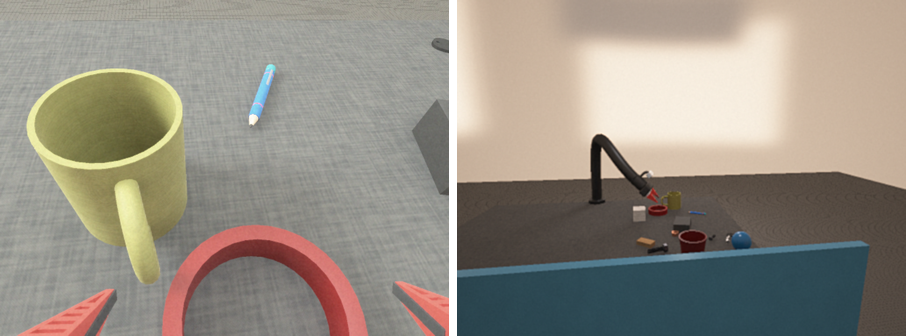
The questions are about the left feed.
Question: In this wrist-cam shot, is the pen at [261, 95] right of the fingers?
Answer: yes

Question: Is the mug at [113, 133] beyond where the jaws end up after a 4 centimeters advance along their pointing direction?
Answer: yes

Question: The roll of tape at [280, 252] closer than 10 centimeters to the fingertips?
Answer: yes

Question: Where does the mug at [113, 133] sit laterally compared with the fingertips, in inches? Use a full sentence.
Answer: Seen from the wrist camera, the mug at [113, 133] is offset from the fingertips by 3.2 inches to the left.

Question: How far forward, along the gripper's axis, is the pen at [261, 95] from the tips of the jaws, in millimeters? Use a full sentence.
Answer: Along the tool axis, the pen at [261, 95] sits beyond the tool tip by 166 millimeters.

